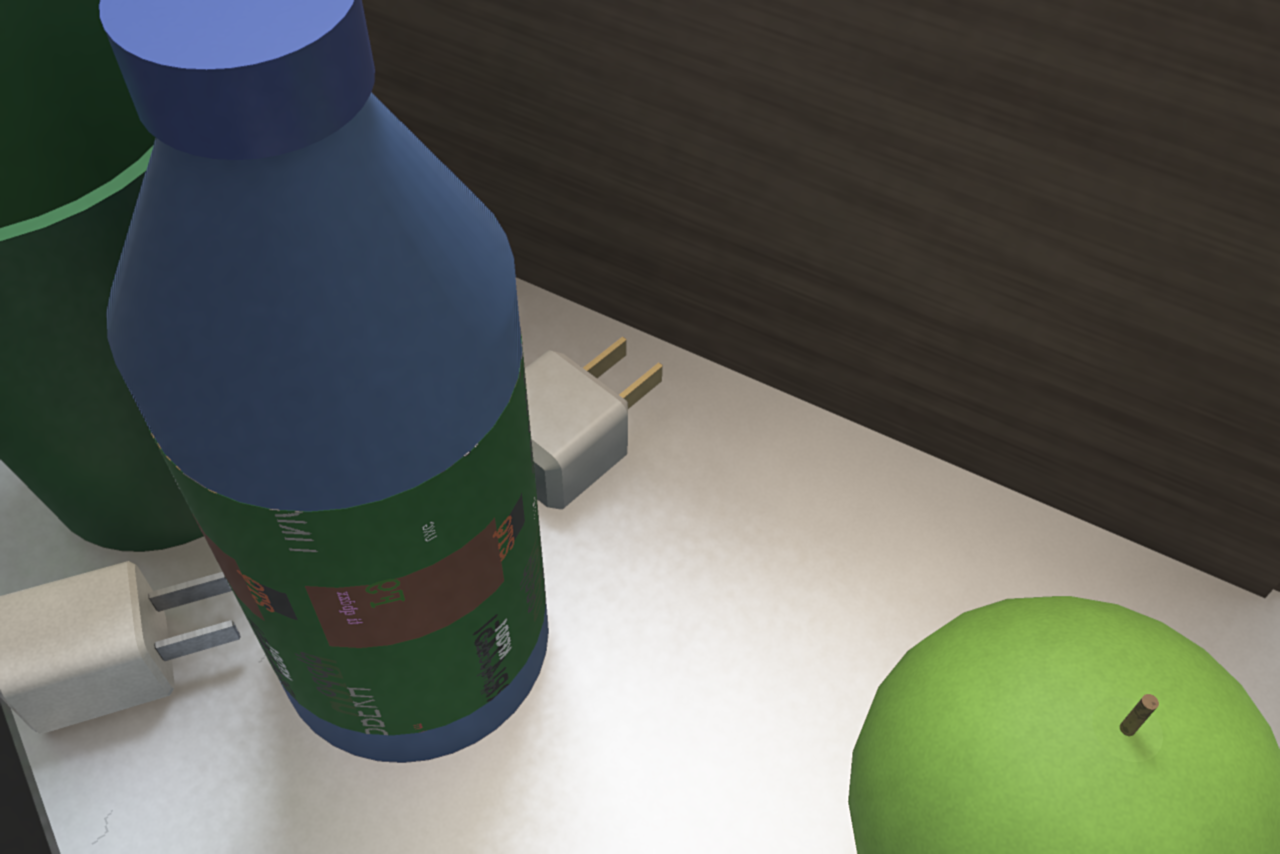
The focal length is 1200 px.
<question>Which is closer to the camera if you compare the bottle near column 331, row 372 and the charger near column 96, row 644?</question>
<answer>The bottle</answer>
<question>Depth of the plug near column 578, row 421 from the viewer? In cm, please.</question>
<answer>28.4 cm</answer>
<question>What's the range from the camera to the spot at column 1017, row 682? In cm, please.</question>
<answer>19.6 cm</answer>
